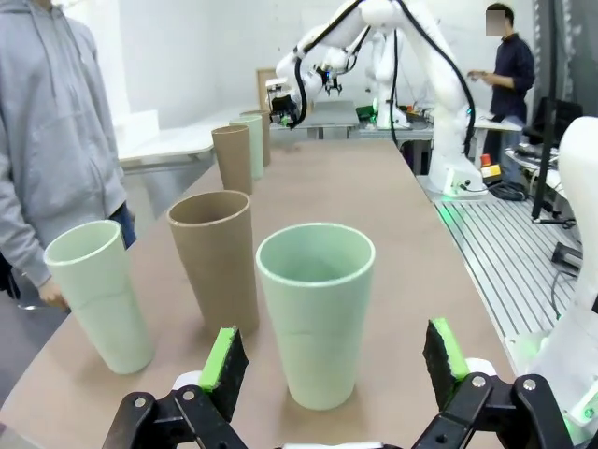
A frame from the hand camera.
### Which one is closer up, point 499,126 or point 78,309?
point 78,309

### camera to point 25,323 distance pls
I need it in inches.
about 69.0in

### Tell me which of point 132,121 and point 475,376 sits nearer to the lens.
point 475,376

### Give the depth of point 69,365 relative to the camera. I need it in inches.
about 13.3in

### how far is it point 499,126 to point 69,365
I need it in inches.
about 98.1in

### Quick one: depth of point 335,432 (inches)?
about 10.6in

### Length of the straight line joining point 132,121 and point 475,376 (inches)?
about 67.2in

